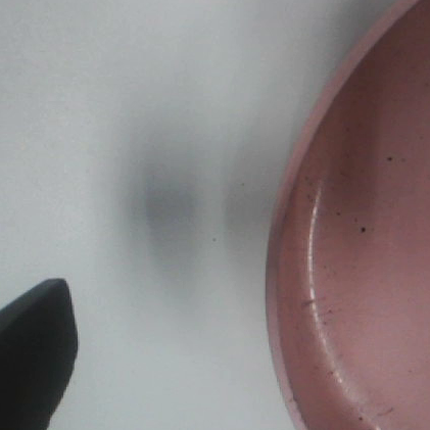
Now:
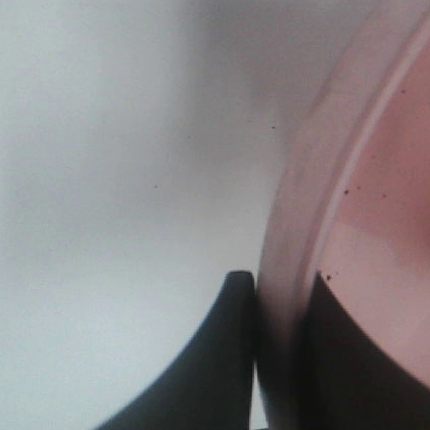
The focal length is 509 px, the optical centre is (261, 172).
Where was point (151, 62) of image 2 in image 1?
[192, 116]
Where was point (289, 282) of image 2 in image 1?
moved
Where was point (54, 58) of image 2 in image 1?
[92, 124]
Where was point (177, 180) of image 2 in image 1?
[235, 240]
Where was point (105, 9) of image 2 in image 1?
[137, 67]
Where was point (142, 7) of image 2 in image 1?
[176, 58]
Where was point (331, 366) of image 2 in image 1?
on the gripper
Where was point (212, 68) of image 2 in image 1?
[262, 114]
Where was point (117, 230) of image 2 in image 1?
[176, 297]
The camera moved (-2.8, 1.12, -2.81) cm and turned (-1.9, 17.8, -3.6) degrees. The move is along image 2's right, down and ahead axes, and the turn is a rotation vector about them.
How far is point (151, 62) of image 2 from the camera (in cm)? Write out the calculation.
Same point in image 1: (192, 116)
Lens distortion: small
Without the rotation = (192, 116) rotated by (1.9, -17.8, 3.6) degrees = (22, 82)
Parallax in x = 22 - 151 = -129 px
Pixels from centre = 22 - 261 = -239 px
Depth = (focal length * move right - pixels from centre * move ahead) / parallax = (509 * (-2.8) - (-239) * (-2.81)) / (-129) = (-1425.2 - 671.59) / (-129) = -2096.79 / (-129) = 16.3 cm
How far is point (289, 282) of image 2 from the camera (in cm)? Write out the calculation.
Same point in image 1: it moved, so can't triangulate
Depth ≈ 9.2 cm
